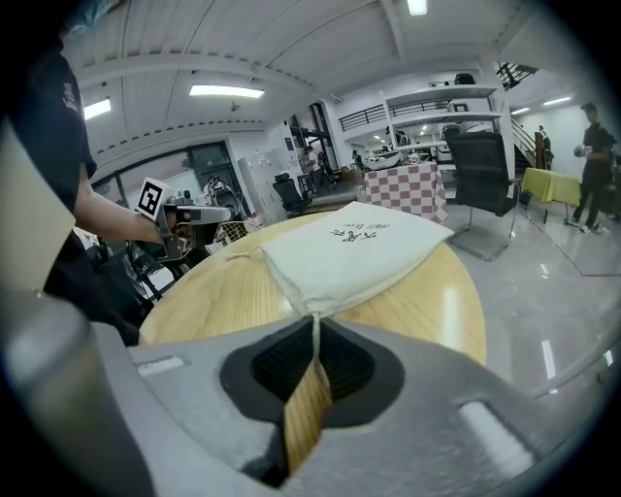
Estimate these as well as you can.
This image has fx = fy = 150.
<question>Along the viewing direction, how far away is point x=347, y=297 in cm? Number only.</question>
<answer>13.8</answer>
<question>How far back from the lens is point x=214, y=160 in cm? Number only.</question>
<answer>296.6</answer>
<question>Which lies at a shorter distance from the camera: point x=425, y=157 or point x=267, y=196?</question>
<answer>point x=425, y=157</answer>
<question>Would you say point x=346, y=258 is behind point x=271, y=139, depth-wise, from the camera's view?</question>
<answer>no</answer>
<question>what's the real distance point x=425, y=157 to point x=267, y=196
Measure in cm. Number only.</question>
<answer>332.0</answer>
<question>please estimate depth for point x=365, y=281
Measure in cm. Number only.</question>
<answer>14.6</answer>
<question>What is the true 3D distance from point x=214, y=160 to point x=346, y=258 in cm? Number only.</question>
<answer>431.9</answer>
